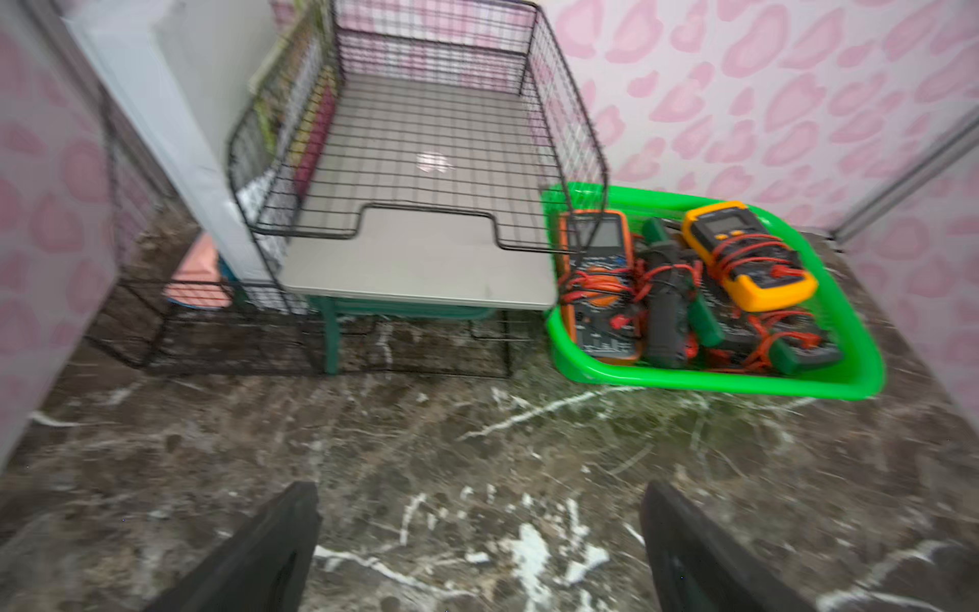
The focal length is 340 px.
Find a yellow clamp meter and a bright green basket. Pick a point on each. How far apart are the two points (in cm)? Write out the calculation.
Yellow clamp meter: pixel (752, 262), depth ≈ 36.2 cm
Bright green basket: pixel (854, 379), depth ≈ 36.6 cm
Gap across the image ≈ 16.2 cm
Depth gap = 36.6 − 36.2 = 0.4 cm
Distance = √(gap across the image² + depth gap²) = √(16.2² + 0.4²) = 16.2 cm
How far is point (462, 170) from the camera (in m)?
0.340
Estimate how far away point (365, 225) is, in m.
0.284
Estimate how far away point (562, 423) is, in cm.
38.8
